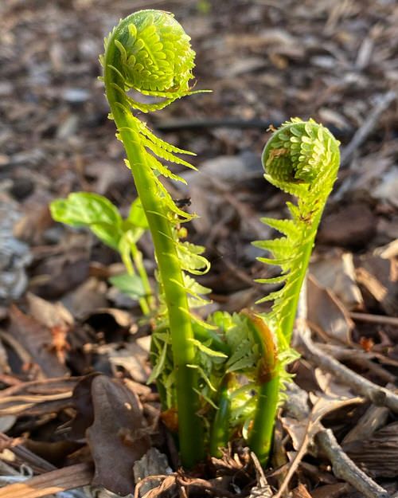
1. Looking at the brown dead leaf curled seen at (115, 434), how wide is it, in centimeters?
2.2 cm
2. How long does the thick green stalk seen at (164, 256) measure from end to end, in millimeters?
140 mm
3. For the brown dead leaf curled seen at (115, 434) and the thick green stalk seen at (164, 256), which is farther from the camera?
the brown dead leaf curled
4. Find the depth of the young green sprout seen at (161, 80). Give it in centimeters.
27.1 cm
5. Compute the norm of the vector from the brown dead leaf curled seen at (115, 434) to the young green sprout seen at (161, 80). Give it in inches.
5.7 in
